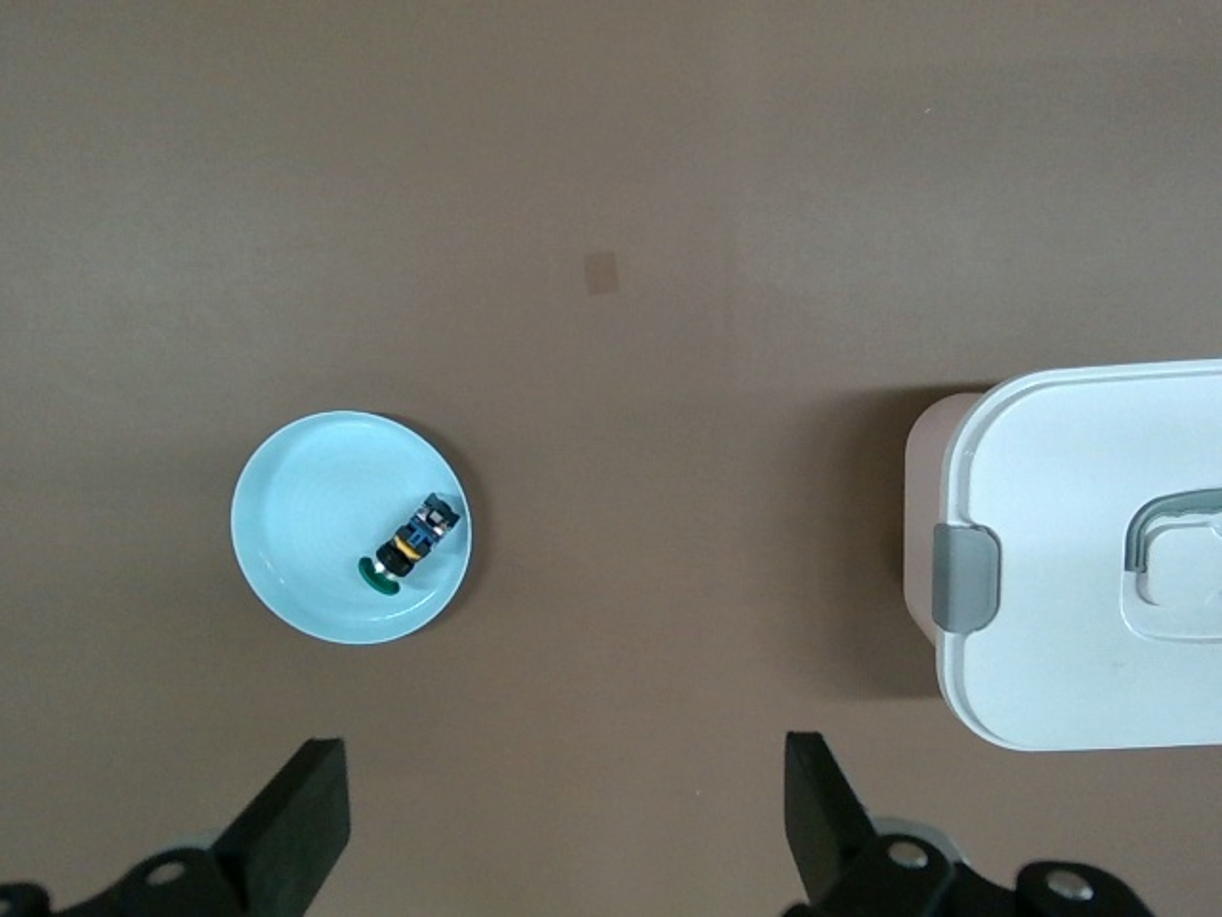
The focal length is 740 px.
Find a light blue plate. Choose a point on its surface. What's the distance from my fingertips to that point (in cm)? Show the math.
Where the fingertips would meet: pixel (570, 746), depth ≈ 16.4 cm
Light blue plate: pixel (329, 488), depth ≈ 58.4 cm
Forward = object depth - fingertip depth = 58.4 - 16.4 = 42.0 cm
Right of the fingertips ≈ -21.7 cm
Down from the fingertips ≈ -4.5 cm
Total distance = √(forward² + right² + down²) = √(42.0² + (-21.7)² + (-4.5)²) = 47.5 cm
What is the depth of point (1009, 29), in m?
0.526
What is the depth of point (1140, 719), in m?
0.445
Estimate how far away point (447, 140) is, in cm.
54.0
